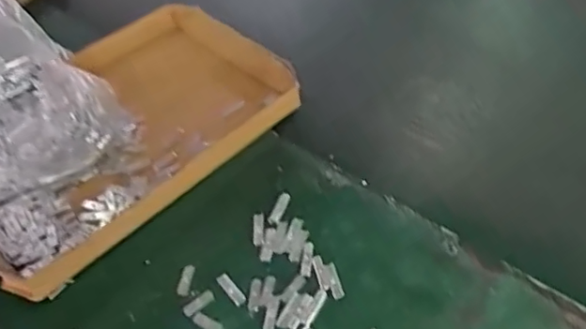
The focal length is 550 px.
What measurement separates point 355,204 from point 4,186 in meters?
0.316

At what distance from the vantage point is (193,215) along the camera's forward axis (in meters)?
0.520

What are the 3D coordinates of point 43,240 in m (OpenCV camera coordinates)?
(-0.214, 0.065, 0.510)

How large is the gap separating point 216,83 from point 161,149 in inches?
4.10

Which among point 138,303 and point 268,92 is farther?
point 268,92

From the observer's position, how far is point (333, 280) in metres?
0.462

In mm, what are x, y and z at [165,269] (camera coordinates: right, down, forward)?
(-104, 87, 480)

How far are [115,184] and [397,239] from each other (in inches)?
10.62

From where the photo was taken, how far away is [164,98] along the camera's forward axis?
0.629 m

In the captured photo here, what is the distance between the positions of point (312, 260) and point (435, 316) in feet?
0.367

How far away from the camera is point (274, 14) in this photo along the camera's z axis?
63.27 inches

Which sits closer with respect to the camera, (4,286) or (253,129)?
(4,286)

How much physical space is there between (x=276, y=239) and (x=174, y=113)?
0.211m

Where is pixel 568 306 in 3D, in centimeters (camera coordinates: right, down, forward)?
(22.5, 11.7, 43.5)

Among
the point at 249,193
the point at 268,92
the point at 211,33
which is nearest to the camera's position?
the point at 249,193

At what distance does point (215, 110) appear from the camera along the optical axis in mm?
604

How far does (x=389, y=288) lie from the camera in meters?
0.451

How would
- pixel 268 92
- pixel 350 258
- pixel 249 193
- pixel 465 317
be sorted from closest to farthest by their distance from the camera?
pixel 465 317
pixel 350 258
pixel 249 193
pixel 268 92

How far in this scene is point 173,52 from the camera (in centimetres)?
65.6

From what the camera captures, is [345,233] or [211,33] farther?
[211,33]

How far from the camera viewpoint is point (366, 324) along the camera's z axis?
437mm

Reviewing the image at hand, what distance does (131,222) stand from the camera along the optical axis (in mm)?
507

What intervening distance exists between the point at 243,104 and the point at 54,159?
0.619 feet
